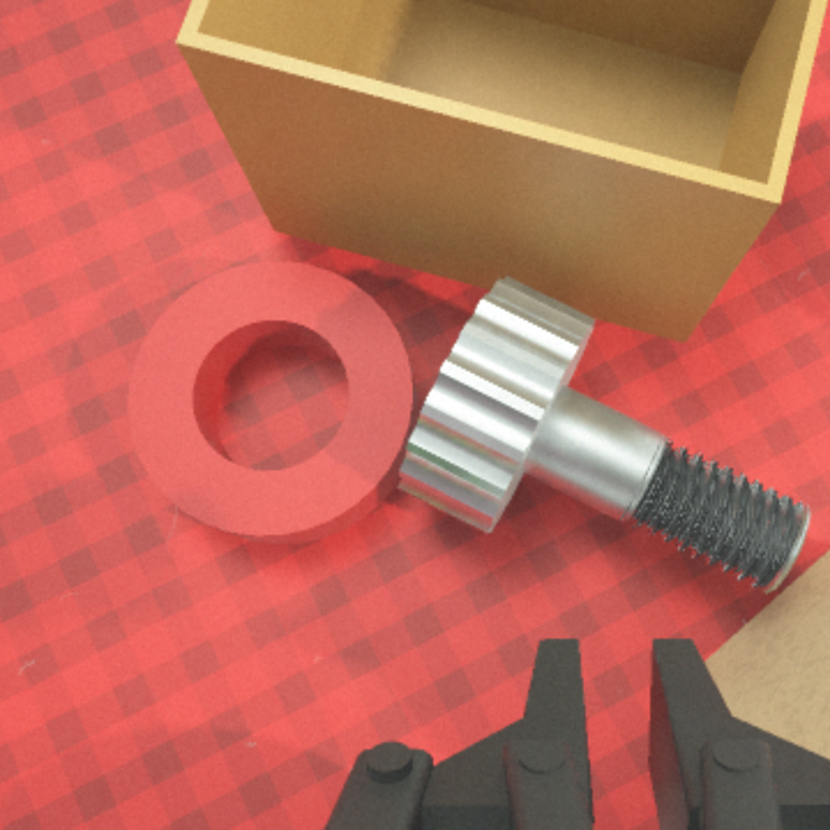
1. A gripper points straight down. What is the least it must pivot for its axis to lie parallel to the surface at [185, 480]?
90 deg
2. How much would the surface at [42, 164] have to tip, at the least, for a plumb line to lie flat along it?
90 deg
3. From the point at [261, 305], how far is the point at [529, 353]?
2.5 inches
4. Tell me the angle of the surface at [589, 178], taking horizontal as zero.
90 deg
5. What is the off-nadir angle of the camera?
13 deg
